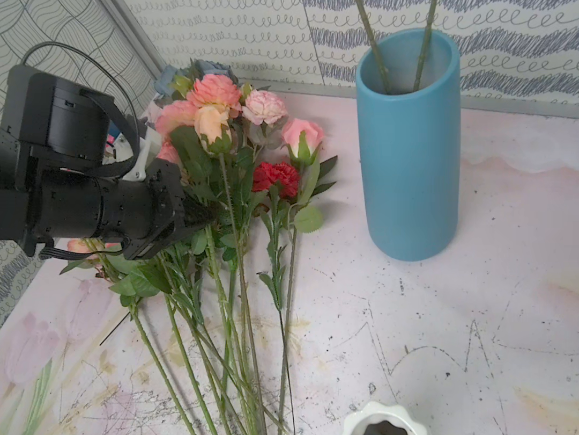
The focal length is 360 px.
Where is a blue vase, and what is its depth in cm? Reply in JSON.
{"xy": [409, 124], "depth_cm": 25.7}
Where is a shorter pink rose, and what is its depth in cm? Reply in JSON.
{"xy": [266, 106], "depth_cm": 48.8}
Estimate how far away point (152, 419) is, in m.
0.44
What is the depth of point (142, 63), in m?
0.76
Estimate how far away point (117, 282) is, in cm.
49.2
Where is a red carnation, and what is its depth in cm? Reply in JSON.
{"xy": [269, 173], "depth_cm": 46.0}
